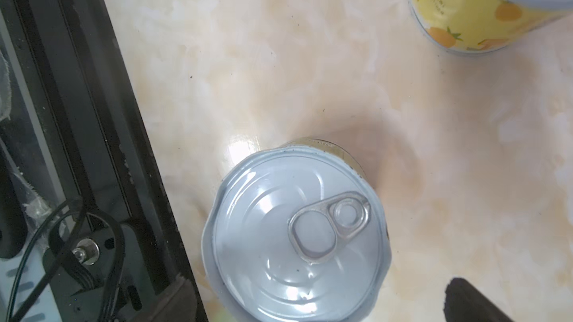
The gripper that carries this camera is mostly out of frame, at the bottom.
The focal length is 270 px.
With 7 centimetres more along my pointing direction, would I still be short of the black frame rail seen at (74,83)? Yes
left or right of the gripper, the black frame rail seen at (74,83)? Left for the black frame rail seen at (74,83).
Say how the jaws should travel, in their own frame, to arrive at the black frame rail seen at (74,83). It's 15.3 centimetres left, 4.4 centimetres up and 10.9 centimetres forward.
